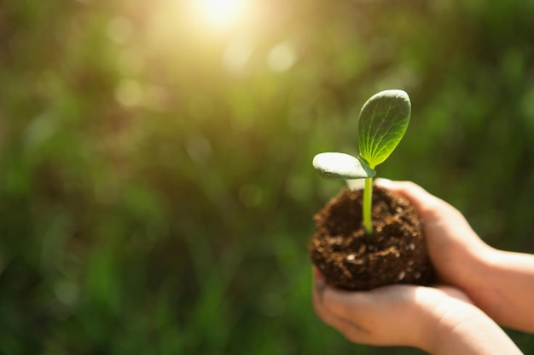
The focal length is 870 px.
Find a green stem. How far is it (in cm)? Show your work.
Pixel: (368, 208)
Endpoints: (368, 178), (368, 240)
Size in the image = 240 − 178 = 62 px
Actual size ≈ 3.5 cm
Depth = focal length × actual size ÷ size in the image = 870 × 3.5 ÷ 62 = 49.1 cm
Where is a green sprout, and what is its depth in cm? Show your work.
Pixel: (371, 145)
Endpoints: (364, 228), (398, 90)
Size in the image = √((398 − 364)² + (228 − 90)²) = 142 px
Actual size ≈ 7.4 cm
Depth = focal length × actual size ÷ size in the image = 870 × 7.4 ÷ 142 = 45.3 cm
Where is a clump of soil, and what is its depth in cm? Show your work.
Pixel: (374, 253)
Endpoints: (316, 232), (427, 254)
Size in the image = √((427 − 316)² + (254 − 232)²) = 113 px
Actual size ≈ 6.6 cm
Depth = focal length × actual size ÷ size in the image = 870 × 6.6 ÷ 113 = 50.8 cm
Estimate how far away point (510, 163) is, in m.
0.71
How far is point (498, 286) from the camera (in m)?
0.51
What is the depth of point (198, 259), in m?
0.69
